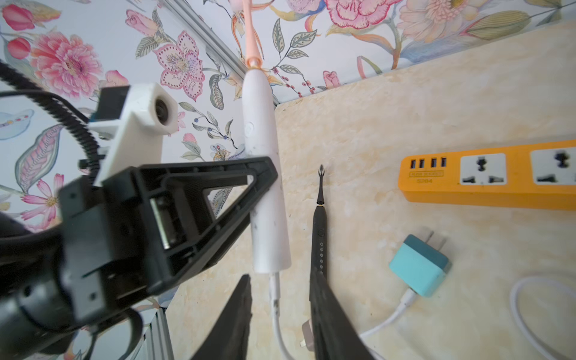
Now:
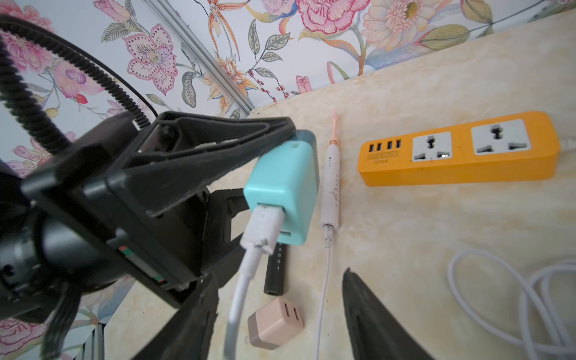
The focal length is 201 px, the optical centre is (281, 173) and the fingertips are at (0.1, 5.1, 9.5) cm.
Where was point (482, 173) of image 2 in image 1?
[541, 202]
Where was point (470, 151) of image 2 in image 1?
[529, 179]
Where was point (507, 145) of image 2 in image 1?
[573, 176]
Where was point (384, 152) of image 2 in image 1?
[428, 171]
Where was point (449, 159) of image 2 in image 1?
[504, 185]
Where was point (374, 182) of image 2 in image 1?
[417, 199]
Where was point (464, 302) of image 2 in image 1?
[529, 335]
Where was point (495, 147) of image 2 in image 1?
[559, 176]
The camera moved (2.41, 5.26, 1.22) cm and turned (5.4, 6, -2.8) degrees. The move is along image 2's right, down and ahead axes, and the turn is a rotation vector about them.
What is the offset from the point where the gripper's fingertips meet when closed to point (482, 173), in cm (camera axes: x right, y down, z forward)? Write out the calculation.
In image 1: (541, 202)
Lens distortion: small
Corrected for the turn = (541, 202) rotated by (-5.4, -6, 2.8) degrees = (494, 228)
Parallax in y = 228 - 173 = 55 px
Pixels from centre = 228 - 173 = 55 px
Depth = (focal length × move down - pixels from centre × move ahead) / parallax = (201 × 5.26 - 55 × 1.22) / 55 = (1057.26 - 67.1) / 55 = 990.16 / 55 = 18.0 cm
Right of the camera = (x - centre x) × depth / focal length = (482 - 281) × 18.0 / 201 = 18.0 cm
Down from the camera = (y - centre y) × depth / focal length = (173 - 173) × 18.0 / 201 = 0.0 cm
From the fingertips = (right, down, depth) - fingertips = (18.0, 0.0, 18.0) - (0.1, 5.1, 9.5) = (17.9, -5.1, 8.5) cm
Between the fingers? no
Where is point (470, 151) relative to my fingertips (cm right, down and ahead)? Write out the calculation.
In image 1: (529, 179)
Lens distortion: small
Corrected for the turn = (529, 179) rotated by (-5.4, -6, 2.8) degrees = (483, 207)
Parallax in y = 207 - 151 = 56 px
Pixels from centre = 207 - 173 = 34 px
Depth = (focal length × move down - pixels from centre × move ahead) / parallax = (201 × 5.26 - 34 × 1.22) / 56 = (1057.26 - 41.48) / 56 = 1015.78 / 56 = 18.1 cm
Right of the camera ≈ 17.1 cm
Down from the camera ≈ -1.8 cm
From the fingertips = (right, down, depth) - fingertips = (17.1, -1.8, 18.1) - (0.1, 5.1, 9.5) = (17.0, -6.9, 8.6) cm
Between the fingers? no
